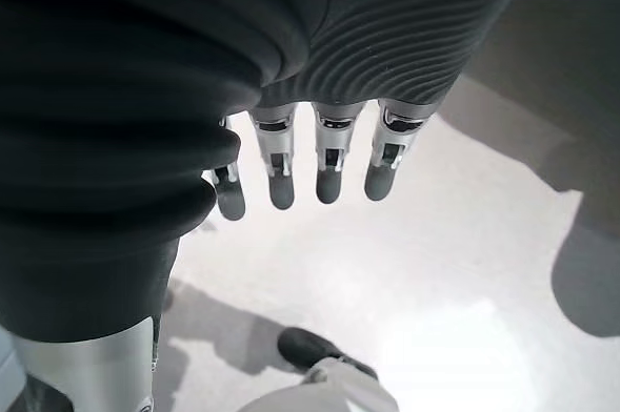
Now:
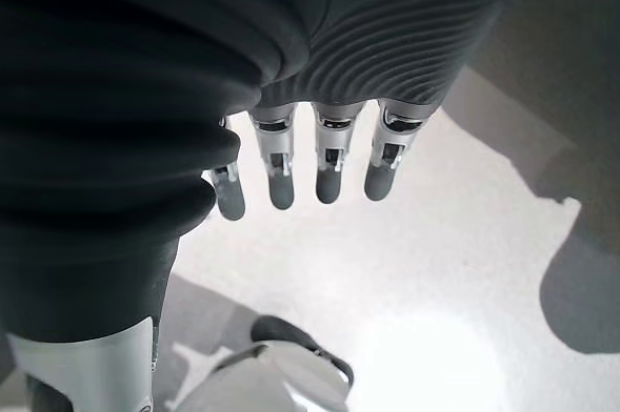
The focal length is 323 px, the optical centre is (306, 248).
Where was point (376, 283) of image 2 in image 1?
[391, 288]
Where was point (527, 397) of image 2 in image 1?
[550, 388]
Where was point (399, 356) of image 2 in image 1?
[420, 357]
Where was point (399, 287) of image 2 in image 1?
[414, 290]
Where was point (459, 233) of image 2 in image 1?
[468, 234]
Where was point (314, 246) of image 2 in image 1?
[329, 257]
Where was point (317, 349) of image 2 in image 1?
[341, 356]
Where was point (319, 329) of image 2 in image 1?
[339, 336]
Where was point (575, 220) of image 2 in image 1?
[578, 209]
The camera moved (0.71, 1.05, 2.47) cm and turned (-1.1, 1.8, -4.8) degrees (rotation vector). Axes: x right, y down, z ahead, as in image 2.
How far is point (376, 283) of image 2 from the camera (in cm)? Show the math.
Same point in image 1: (391, 288)
Lens distortion: small
With the camera's turn undone = (391, 288) rotated by (1.1, -1.8, 4.8) degrees = (377, 288)
Shift in y = 288 - 283 = 5 px, too small to triangulate
Depth: about 50.0 cm
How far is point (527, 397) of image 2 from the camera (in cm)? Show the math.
Same point in image 1: (550, 388)
Lens distortion: small
With the camera's turn undone = (550, 388) rotated by (1.1, -1.8, 4.8) degrees = (521, 397)
Shift in x = 521 - 527 = -6 px, too small to triangulate
Depth: about 49.4 cm
